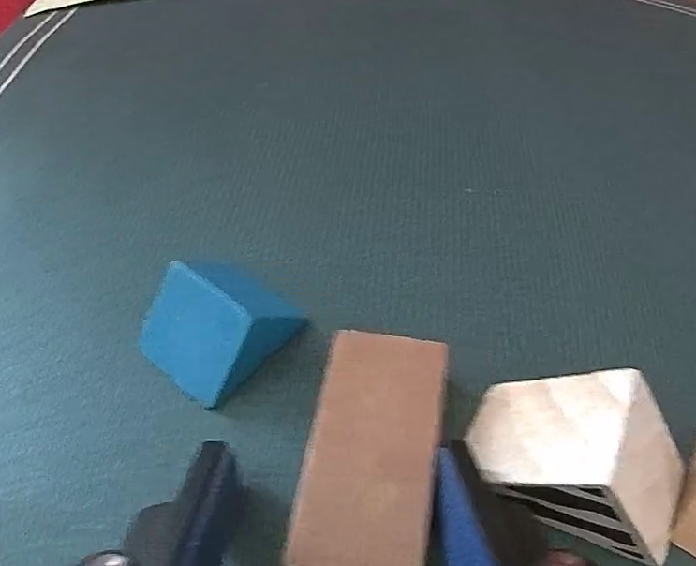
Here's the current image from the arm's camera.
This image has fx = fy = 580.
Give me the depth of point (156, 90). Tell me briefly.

Roughly 23.8 cm.

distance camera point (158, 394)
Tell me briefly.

Roughly 14.0 cm from the viewpoint.

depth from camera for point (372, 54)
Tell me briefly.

26.3 cm.

